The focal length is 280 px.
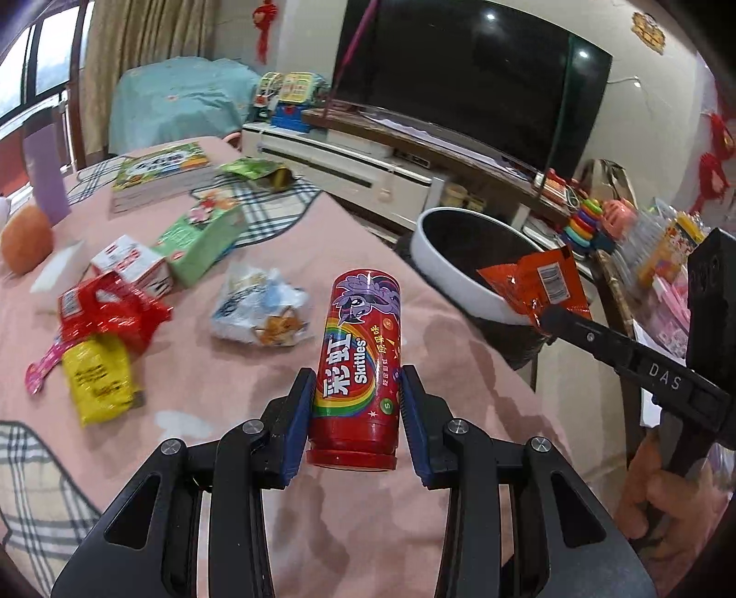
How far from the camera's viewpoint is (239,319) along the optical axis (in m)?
0.17

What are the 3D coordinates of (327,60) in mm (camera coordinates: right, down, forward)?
(-149, -1353, 1159)

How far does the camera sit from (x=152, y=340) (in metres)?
0.17

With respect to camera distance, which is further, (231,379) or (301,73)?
(301,73)

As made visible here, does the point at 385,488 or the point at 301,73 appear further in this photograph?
the point at 301,73

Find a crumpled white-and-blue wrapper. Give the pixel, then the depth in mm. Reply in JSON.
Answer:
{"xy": [258, 308], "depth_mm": 172}

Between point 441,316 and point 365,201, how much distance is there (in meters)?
1.08

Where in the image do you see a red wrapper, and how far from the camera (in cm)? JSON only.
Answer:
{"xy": [111, 313], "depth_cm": 12.0}

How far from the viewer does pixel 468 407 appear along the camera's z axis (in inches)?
7.07

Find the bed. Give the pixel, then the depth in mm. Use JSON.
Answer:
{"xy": [377, 543], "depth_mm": 109}

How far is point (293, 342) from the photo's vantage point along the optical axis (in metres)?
0.19

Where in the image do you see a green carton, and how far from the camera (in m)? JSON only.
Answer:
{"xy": [203, 244], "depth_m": 0.211}

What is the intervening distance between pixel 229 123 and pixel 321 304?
5.396 ft

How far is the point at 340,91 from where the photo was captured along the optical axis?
44.64 inches

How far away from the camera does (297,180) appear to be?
0.35 meters

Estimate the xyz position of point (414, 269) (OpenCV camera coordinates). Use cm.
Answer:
(5.9, -3.2, 27.2)

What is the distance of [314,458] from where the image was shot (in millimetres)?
89

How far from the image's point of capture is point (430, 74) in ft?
2.93

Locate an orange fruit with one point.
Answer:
(25, 239)

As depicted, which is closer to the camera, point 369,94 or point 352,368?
point 352,368

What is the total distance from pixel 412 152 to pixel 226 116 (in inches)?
43.20

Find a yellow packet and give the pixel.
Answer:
(99, 377)

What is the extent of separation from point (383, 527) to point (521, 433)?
0.12 meters
